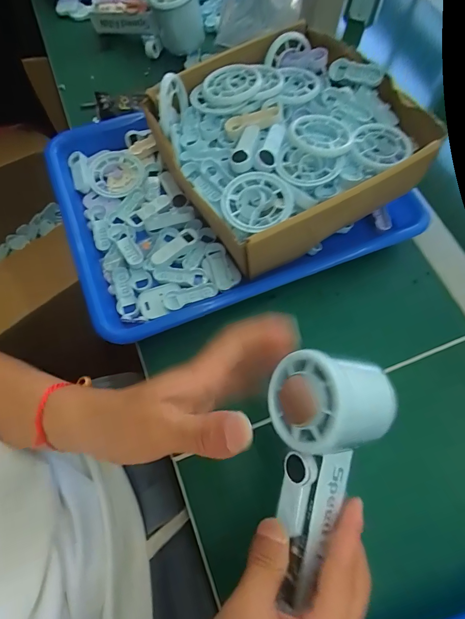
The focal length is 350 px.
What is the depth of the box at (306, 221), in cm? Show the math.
Endpoints: (186, 198), (389, 76)
Actual size ≈ 22.5 cm
Size in pixels = √((389 - 186)² + (198 - 76)²) = 237 px
Distance = focal length · actual size / size in pixels = 350 · 22.5 / 237 = 33.2 cm
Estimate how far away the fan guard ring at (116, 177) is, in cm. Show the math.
Endpoints: (88, 174), (145, 174)
Actual size ≈ 6.1 cm
Size in pixels = 145 - 88 = 57 px
Distance = focal length · actual size / size in pixels = 350 · 6.1 / 57 = 37.5 cm
